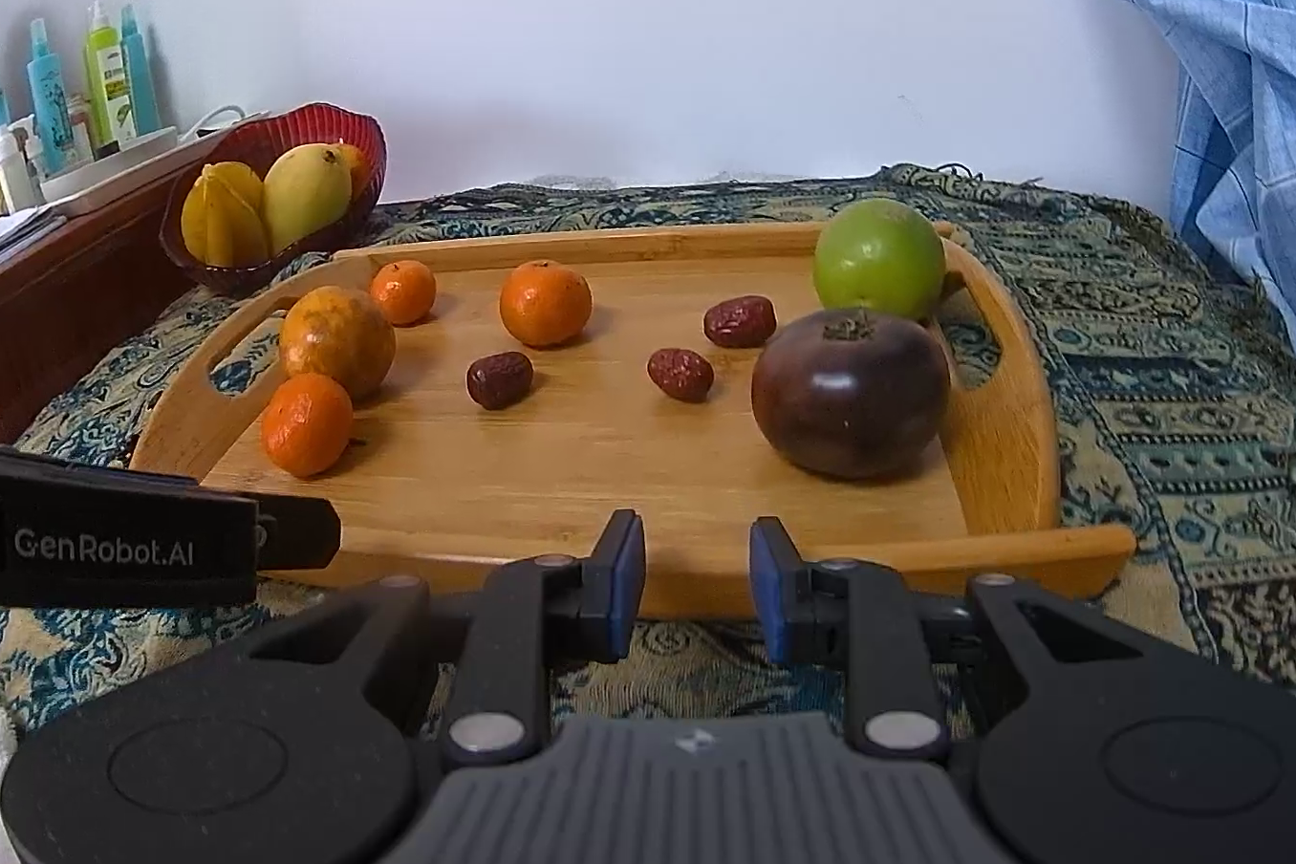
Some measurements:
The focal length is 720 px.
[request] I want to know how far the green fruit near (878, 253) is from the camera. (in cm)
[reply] It's roughly 28.0 centimetres from the lens.
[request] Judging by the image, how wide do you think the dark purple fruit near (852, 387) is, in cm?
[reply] Around 6.2 centimetres across.
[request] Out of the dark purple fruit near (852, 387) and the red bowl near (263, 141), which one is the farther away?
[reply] the red bowl
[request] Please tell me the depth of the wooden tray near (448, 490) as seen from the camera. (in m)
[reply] Approximately 0.238 metres.
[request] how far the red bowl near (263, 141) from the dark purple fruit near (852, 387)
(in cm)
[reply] Best guess: 63.4 centimetres.
